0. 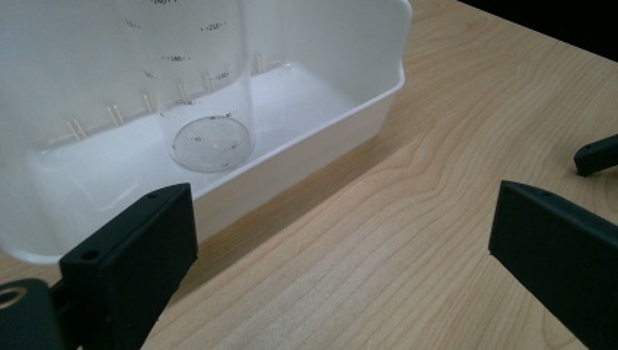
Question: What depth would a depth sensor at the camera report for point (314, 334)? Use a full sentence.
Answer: In this image, the depth of point (314, 334) is roughly 149 millimeters.

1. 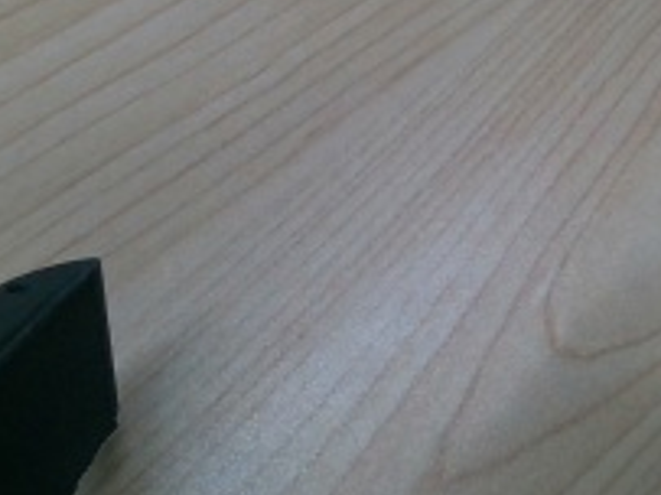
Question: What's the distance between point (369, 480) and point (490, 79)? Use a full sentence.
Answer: The actual distance between point (369, 480) and point (490, 79) is close to 81 millimeters.

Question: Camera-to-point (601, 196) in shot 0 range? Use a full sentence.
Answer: The estimated depth of point (601, 196) in shot 0 from the camera is 224 millimeters.

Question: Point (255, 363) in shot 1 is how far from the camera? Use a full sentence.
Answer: The distance from the camera to point (255, 363) in shot 1 is 108 millimeters.

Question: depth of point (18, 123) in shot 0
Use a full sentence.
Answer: Along the camera's viewing axis, point (18, 123) in shot 0 is 187 millimeters out.

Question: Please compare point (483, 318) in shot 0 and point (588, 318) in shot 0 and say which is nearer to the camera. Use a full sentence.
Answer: Of point (483, 318) in shot 0 and point (588, 318) in shot 0, the lower depth value goes to point (588, 318) in shot 0.

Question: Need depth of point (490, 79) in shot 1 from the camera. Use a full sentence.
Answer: Along the camera's viewing axis, point (490, 79) in shot 1 is 138 millimeters out.

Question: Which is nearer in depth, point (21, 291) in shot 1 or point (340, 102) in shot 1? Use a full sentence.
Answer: Weighing point (21, 291) in shot 1 against point (340, 102) in shot 1 for camera distance, the nearer is point (21, 291) in shot 1.

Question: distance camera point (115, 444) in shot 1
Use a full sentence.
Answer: The image puts point (115, 444) in shot 1 at a depth of 102 millimeters.

